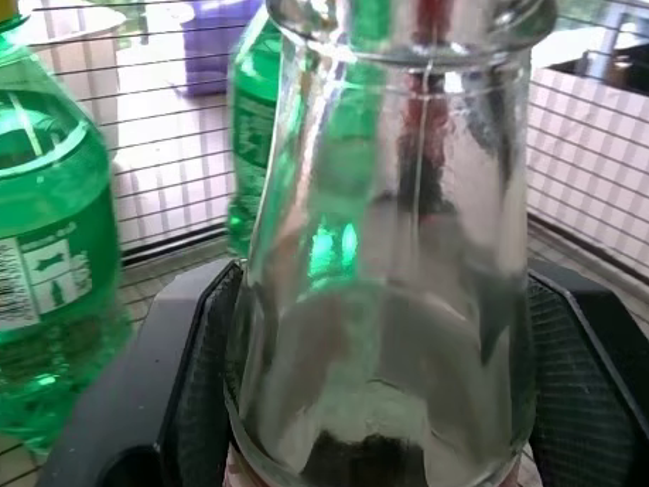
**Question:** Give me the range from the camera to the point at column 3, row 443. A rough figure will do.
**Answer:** Maybe 9 in.

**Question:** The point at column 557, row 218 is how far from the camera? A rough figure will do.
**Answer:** It's about 15 in away.

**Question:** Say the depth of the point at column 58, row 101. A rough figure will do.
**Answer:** 6 in.

